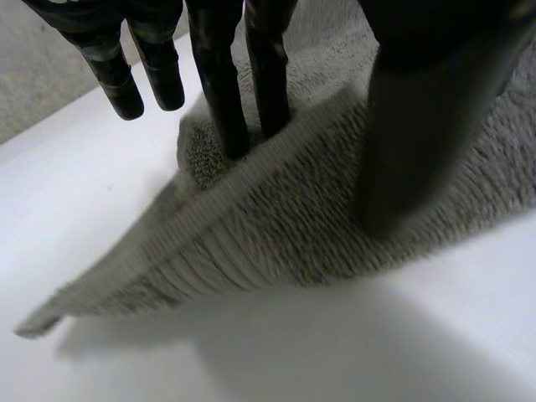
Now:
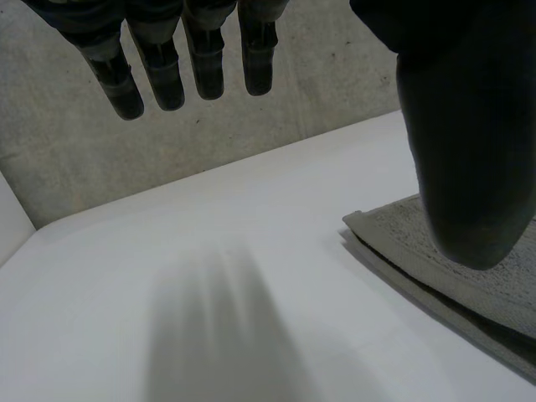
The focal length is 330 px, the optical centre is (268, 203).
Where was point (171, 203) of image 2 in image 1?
[40, 145]
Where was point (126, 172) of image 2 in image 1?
out of view
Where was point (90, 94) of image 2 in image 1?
out of view
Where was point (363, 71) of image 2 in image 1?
out of view
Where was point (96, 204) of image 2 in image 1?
out of view
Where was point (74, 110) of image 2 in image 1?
out of view
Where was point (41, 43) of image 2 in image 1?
out of view
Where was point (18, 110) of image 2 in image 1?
out of view
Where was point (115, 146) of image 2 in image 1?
out of view
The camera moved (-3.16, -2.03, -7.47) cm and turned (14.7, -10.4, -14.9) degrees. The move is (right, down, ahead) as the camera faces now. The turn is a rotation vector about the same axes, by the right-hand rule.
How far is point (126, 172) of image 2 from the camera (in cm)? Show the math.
In image 1: out of view, so can't triangulate
Depth: about 63.4 cm
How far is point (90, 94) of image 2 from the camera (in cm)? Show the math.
In image 1: out of view, so can't triangulate
Depth: about 57.7 cm
